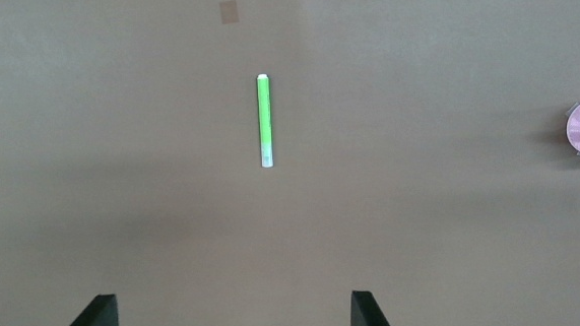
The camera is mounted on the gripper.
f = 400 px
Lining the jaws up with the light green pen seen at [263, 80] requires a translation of 1 inch to the right and 5 inches up.
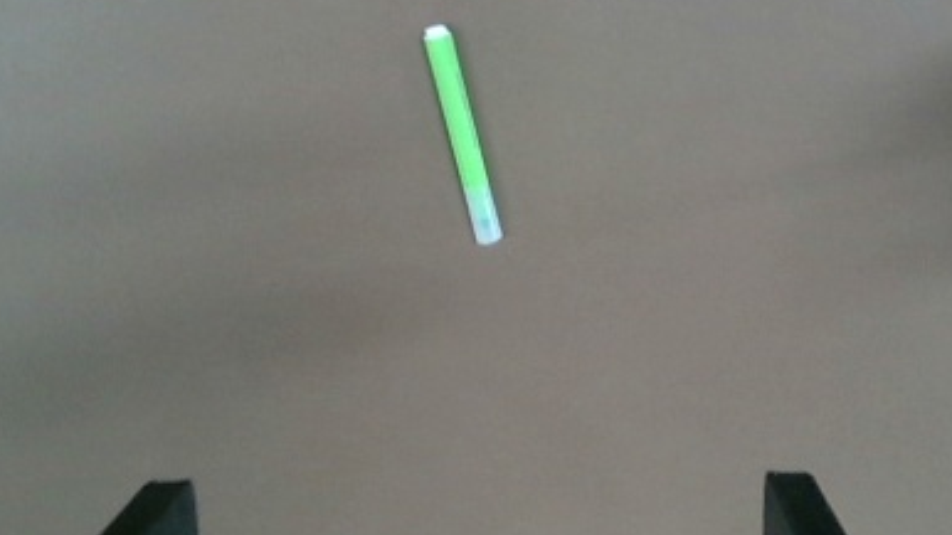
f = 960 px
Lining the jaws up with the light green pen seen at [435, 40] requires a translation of 2 inches to the left and 3 inches up.
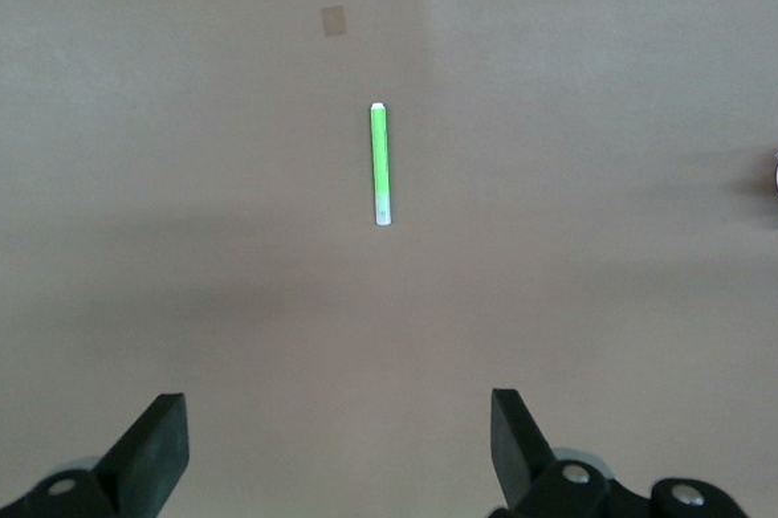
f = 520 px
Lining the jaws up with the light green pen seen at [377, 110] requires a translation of 1 inch to the right and 5 inches up.
